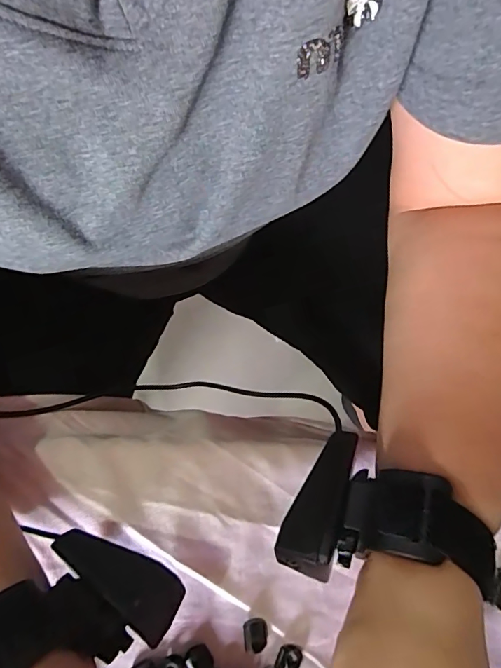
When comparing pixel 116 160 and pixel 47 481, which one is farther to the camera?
pixel 47 481

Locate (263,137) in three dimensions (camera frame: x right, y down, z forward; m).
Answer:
(0.006, -0.089, 0.206)

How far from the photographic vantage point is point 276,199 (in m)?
0.25

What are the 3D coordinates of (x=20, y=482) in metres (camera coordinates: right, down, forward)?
(-0.139, 0.090, 0.284)

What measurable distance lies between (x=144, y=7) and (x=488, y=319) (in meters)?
0.20

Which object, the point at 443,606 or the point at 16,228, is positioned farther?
the point at 16,228

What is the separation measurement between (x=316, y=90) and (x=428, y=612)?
0.21m

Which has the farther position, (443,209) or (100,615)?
(443,209)

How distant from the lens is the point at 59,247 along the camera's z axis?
0.749 ft

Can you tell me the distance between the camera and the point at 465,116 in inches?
8.38

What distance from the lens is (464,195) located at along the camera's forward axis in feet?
0.82

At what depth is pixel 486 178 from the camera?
0.803ft

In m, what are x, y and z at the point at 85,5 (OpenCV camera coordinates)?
(-0.058, -0.117, 0.162)

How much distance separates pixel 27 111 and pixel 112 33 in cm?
4.5

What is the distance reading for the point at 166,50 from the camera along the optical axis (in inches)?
6.90

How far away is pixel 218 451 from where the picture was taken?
296 millimetres

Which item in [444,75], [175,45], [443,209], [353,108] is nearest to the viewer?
[175,45]

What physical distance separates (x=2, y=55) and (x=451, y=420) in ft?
0.75

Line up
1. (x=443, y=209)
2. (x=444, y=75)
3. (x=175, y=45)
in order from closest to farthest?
(x=175, y=45), (x=444, y=75), (x=443, y=209)

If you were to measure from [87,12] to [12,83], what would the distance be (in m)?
0.04

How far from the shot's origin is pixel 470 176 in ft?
0.80

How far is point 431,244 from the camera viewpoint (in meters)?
0.26

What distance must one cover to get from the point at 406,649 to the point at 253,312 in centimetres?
33.9
